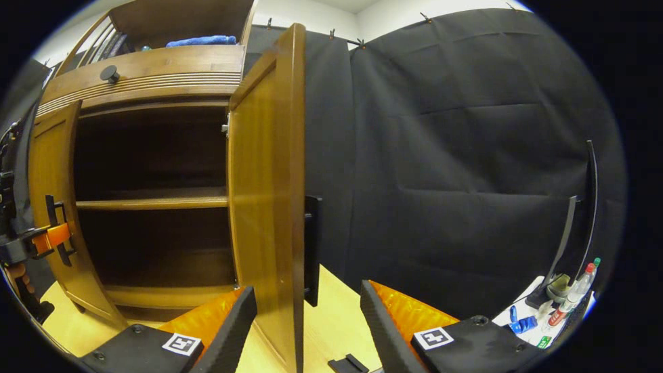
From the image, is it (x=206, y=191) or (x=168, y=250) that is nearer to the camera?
(x=206, y=191)

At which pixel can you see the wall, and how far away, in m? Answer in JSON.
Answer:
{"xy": [462, 149], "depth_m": 0.752}

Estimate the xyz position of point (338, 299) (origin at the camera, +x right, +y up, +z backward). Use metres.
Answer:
(0.035, -0.411, -0.611)

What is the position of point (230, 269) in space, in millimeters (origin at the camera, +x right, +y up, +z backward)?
(-314, -299, -584)

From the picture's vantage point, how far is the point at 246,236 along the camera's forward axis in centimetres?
29.2

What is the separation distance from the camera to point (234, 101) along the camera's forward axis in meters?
0.32

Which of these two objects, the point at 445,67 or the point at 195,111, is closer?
the point at 195,111

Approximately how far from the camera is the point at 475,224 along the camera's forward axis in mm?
699

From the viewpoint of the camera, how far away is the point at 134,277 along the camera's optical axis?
374mm

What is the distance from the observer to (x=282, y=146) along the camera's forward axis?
159 millimetres

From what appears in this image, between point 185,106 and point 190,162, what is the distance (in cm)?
36.2

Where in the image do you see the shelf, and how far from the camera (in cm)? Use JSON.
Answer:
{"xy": [152, 203], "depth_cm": 31.2}

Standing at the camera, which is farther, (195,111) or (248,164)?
(195,111)

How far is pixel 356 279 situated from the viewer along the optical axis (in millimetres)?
1177

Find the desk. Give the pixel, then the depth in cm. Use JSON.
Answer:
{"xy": [334, 332], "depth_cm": 44.4}

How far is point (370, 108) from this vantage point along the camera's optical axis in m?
1.14

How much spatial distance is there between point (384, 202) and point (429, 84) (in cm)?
70.4

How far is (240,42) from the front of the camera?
1.225ft

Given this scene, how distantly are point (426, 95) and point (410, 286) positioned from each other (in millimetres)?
1021

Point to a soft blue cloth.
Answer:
[202,40]

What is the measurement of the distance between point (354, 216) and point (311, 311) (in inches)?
29.24
